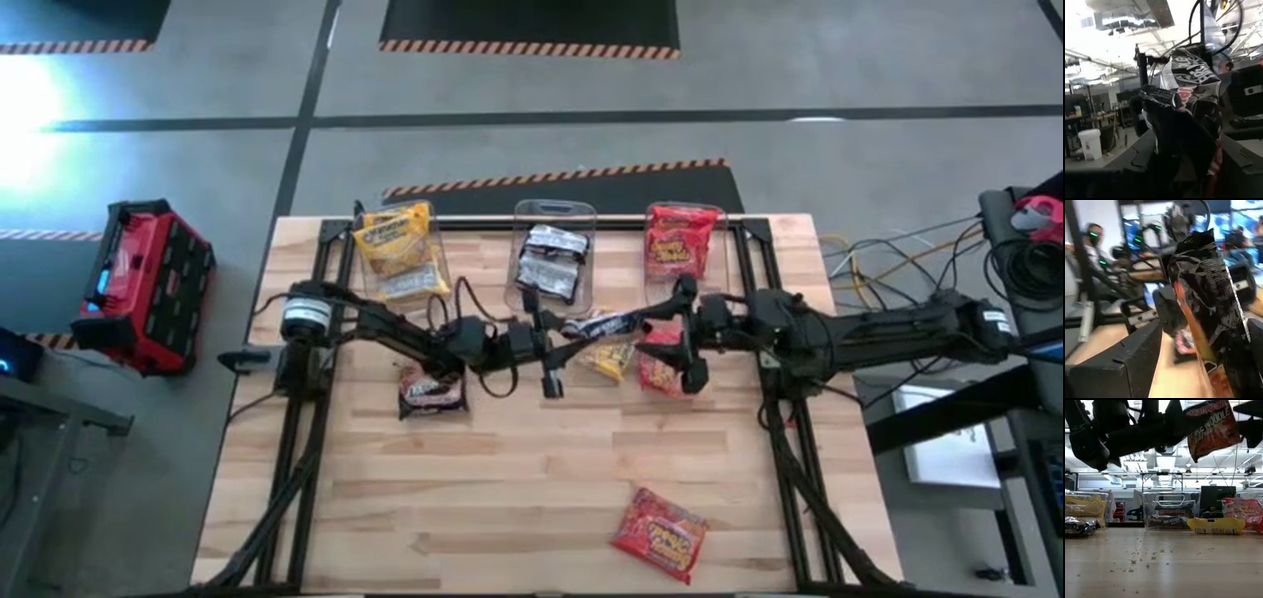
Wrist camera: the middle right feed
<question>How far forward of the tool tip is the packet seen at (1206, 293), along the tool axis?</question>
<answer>1.1cm</answer>
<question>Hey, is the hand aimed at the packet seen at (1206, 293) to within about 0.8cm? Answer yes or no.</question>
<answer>No</answer>
